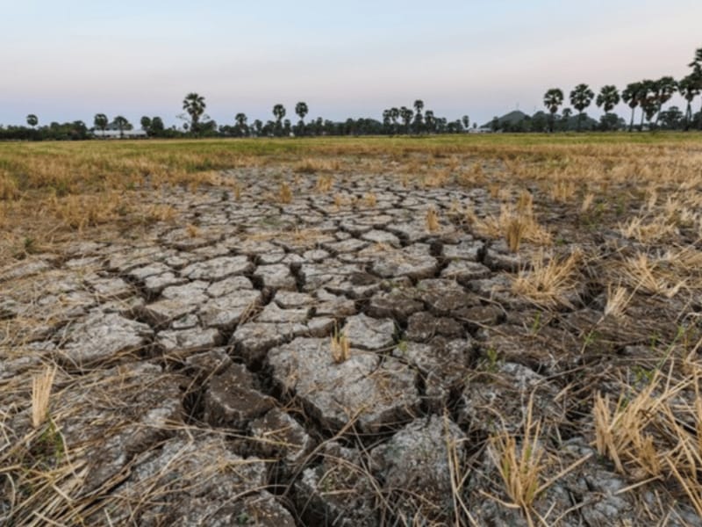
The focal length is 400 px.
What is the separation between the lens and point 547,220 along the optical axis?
410cm

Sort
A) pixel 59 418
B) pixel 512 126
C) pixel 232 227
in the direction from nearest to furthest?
1. pixel 59 418
2. pixel 232 227
3. pixel 512 126

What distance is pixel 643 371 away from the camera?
58.9 inches

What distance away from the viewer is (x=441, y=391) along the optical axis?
1519mm

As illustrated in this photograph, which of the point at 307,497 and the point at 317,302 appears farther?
the point at 317,302

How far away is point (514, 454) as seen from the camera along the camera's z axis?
110 centimetres

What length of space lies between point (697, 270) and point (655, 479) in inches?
83.0

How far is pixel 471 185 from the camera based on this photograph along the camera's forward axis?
643 centimetres

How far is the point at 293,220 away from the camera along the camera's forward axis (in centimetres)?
432

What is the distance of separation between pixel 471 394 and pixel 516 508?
1.58 feet

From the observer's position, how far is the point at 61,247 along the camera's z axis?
3.39m

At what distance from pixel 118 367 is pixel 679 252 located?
11.6 ft

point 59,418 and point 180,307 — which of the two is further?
point 180,307

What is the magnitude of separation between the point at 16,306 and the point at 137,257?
92cm

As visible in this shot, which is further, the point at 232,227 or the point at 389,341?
the point at 232,227

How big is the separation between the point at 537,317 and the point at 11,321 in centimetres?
259

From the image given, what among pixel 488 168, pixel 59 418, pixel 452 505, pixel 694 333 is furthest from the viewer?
pixel 488 168

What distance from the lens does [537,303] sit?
7.09 feet

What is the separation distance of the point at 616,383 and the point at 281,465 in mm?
1236

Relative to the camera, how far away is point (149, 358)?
1.79 meters

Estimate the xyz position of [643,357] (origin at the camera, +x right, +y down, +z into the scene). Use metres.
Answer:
(1.20, 0.38, 1.65)

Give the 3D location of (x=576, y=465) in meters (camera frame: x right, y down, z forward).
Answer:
(0.63, 0.56, 1.12)

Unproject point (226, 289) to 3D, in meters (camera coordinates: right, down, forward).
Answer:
(-0.77, 0.16, 2.50)
